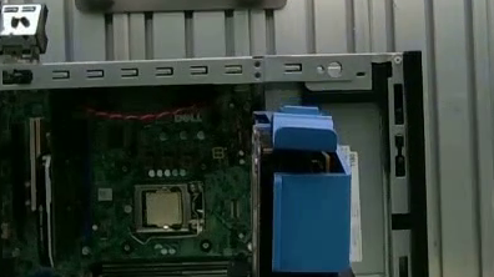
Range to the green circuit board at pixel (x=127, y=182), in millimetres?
464
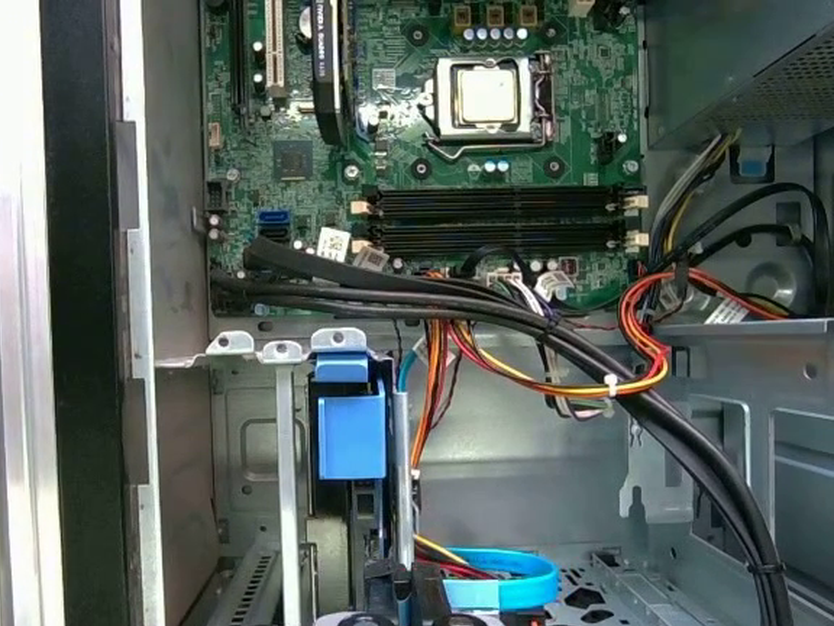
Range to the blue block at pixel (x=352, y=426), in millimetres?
181
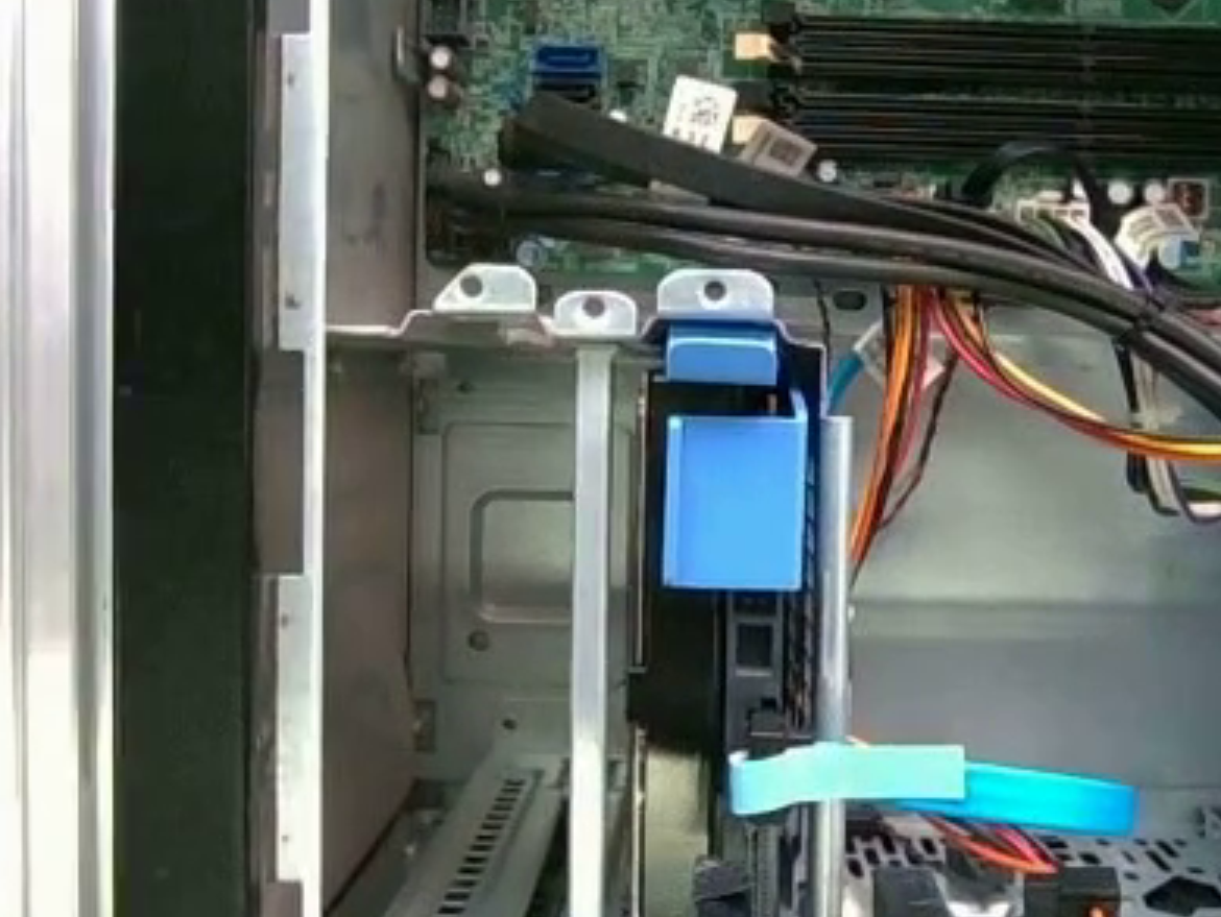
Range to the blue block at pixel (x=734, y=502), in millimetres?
186
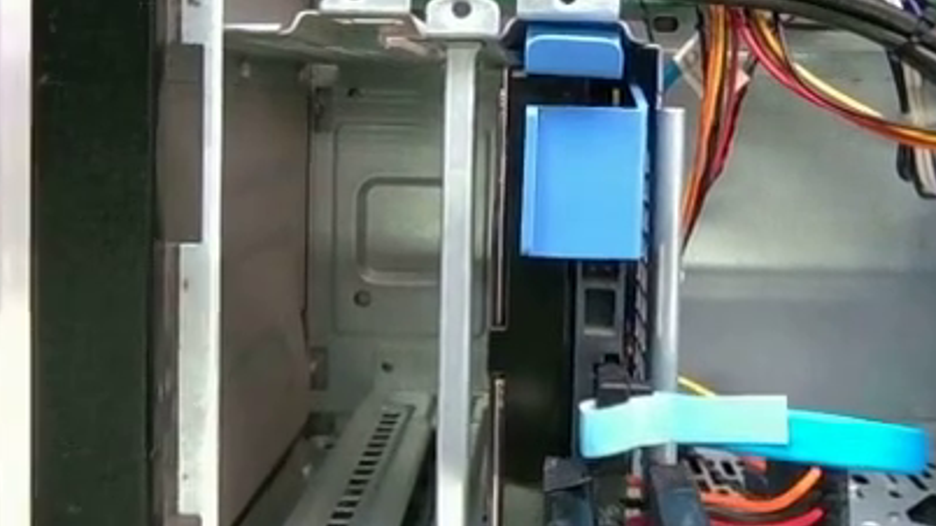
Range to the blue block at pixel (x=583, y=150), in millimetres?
157
